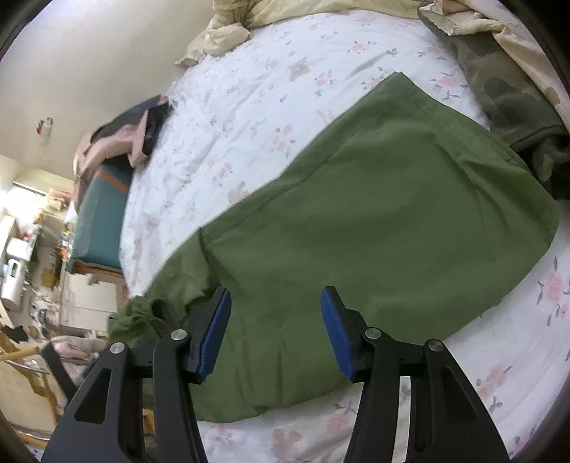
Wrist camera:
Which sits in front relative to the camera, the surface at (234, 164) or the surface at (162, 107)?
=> The surface at (234, 164)
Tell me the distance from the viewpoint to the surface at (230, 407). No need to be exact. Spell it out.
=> Nineteen centimetres
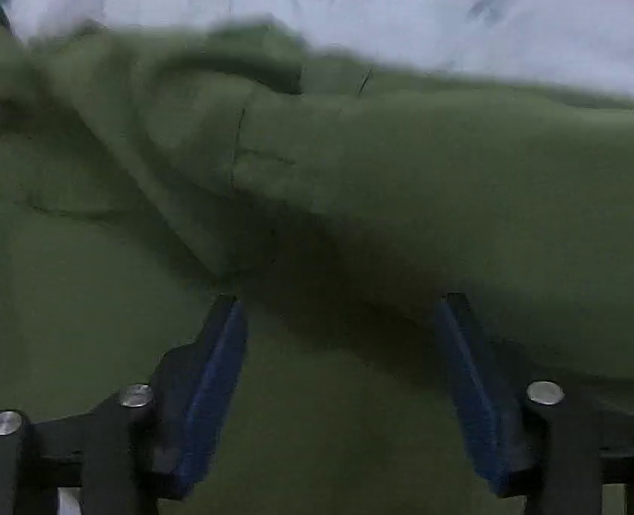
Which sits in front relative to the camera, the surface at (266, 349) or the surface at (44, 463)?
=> The surface at (44, 463)
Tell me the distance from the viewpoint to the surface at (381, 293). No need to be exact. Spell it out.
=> Fifteen centimetres
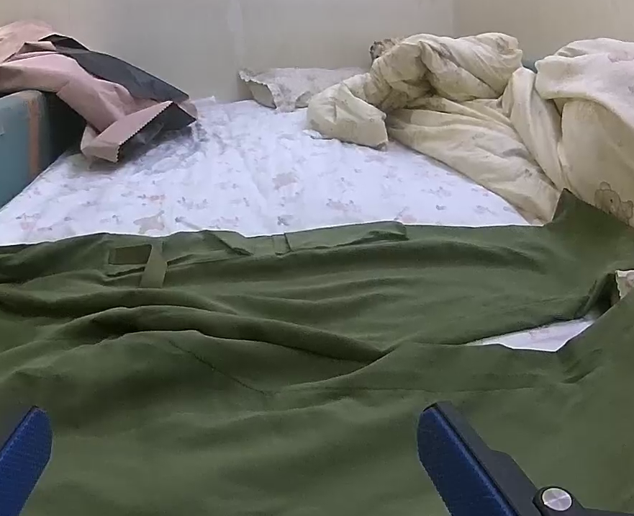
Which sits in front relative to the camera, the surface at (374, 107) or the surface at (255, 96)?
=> The surface at (374, 107)
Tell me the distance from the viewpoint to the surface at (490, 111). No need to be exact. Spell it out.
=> Ninety-one centimetres
